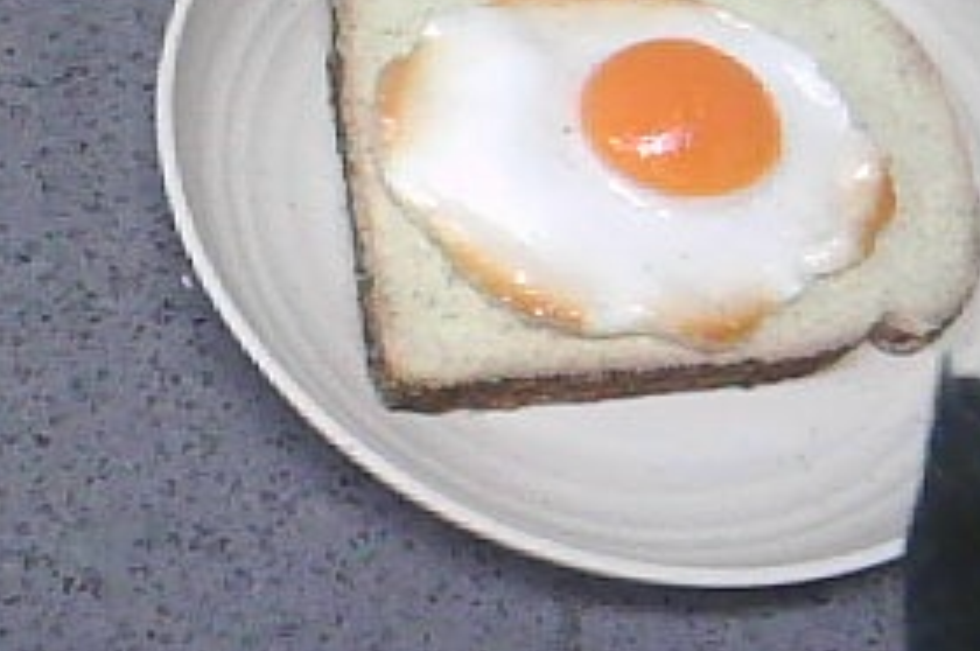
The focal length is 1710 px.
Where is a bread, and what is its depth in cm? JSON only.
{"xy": [449, 348], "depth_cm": 32.3}
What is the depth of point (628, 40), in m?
0.36
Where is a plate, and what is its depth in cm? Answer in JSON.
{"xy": [775, 481], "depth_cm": 33.2}
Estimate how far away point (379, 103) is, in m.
0.35
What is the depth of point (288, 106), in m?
0.37
